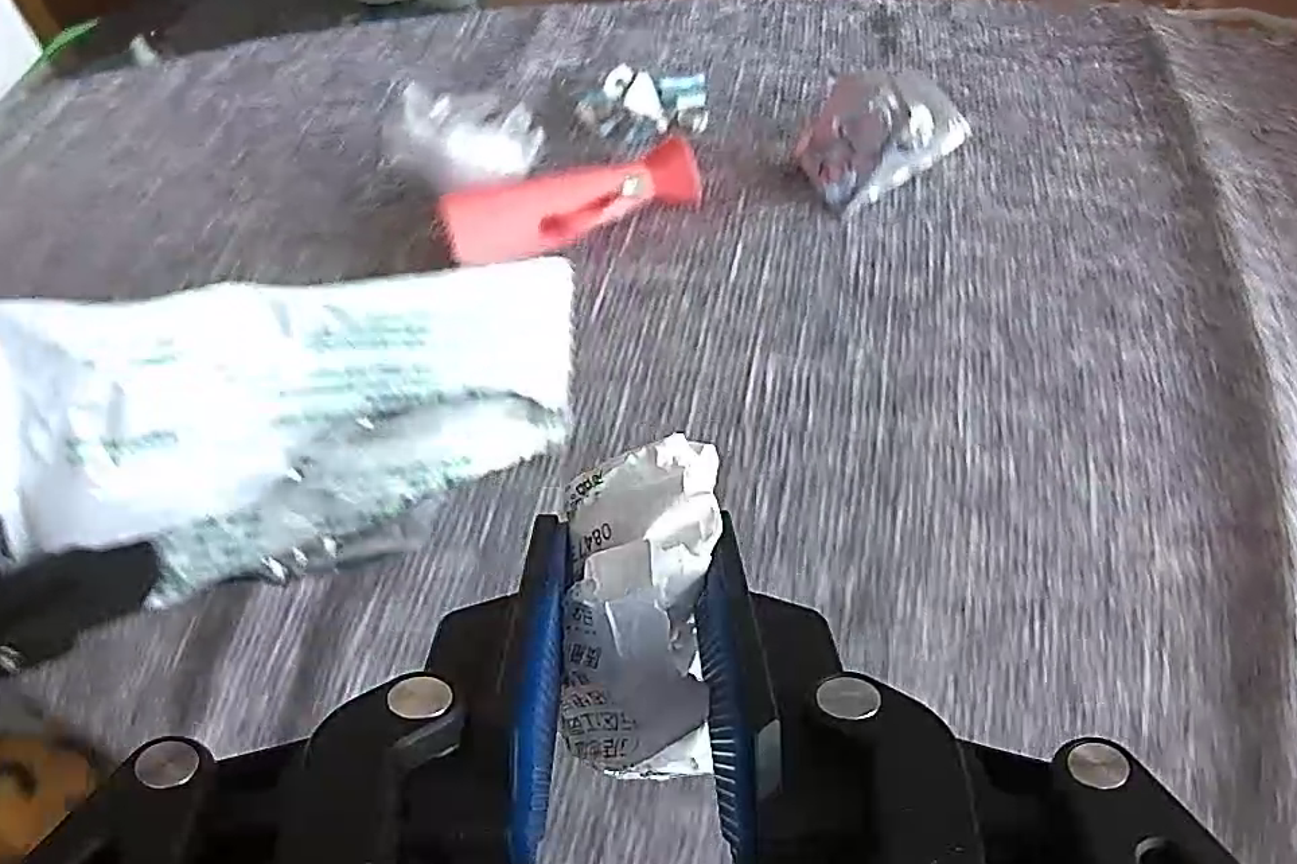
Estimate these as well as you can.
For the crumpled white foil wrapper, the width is 1.6 centimetres.
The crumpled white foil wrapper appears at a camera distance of 9.8 centimetres.
